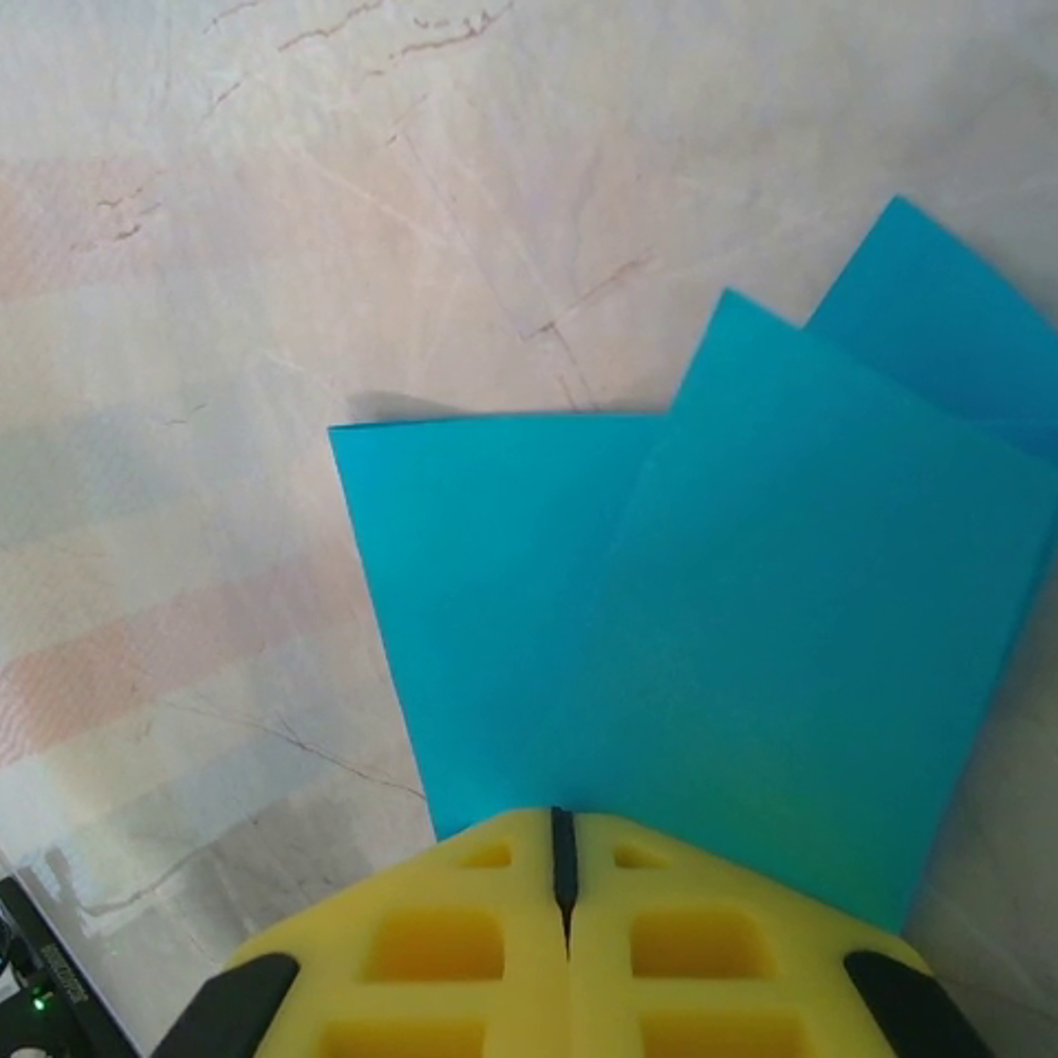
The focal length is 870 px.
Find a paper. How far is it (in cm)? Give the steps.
Location: (726, 622)
Edge pixels: (680, 393), (896, 926)
Apparent size = sqrt((896 - 680)^2 + (926 - 393)^2) = 575 px
True size ≈ 4.4 cm
Depth = focal length * true size / apparent size = 870 * 4.4 / 575 = 6.7 cm
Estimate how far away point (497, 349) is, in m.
0.077
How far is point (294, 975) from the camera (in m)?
0.061
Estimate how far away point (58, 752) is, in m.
0.275
